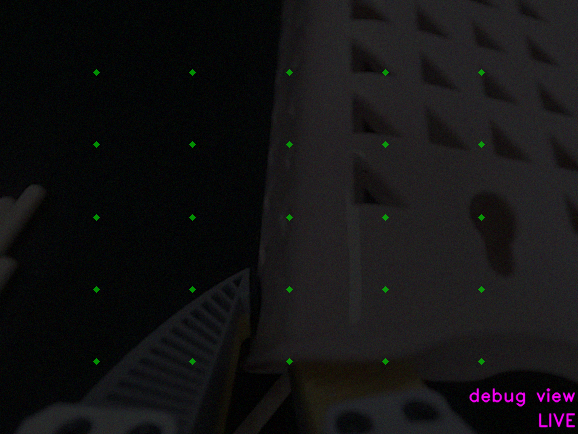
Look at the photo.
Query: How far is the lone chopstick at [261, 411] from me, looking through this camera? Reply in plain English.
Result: Roughly 13.3 cm from the viewpoint.
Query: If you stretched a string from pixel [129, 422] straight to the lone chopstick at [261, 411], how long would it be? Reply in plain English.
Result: Just about 7.0 cm.
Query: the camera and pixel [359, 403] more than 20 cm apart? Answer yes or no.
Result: no
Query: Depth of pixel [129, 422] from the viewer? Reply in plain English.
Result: Around 7.0 cm.
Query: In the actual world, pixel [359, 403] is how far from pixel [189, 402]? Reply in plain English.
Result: 3.2 cm
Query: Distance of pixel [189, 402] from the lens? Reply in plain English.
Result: Roughly 8.0 cm.
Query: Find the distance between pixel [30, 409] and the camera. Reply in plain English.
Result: The depth is 12.0 cm.
